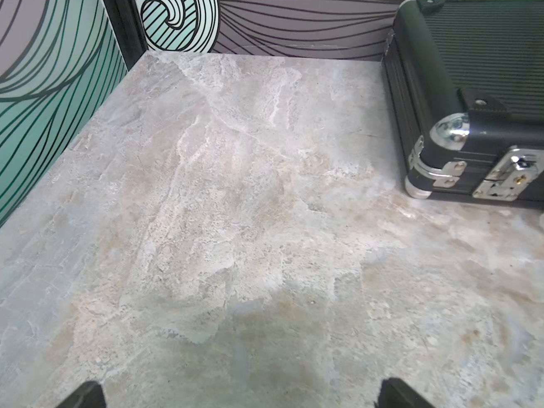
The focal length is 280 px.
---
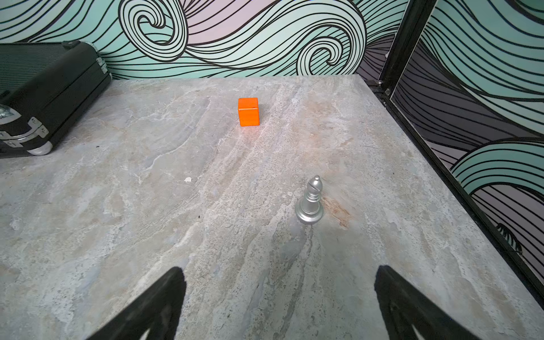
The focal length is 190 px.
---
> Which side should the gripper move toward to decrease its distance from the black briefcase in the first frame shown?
Right
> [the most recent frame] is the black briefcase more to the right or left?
Left
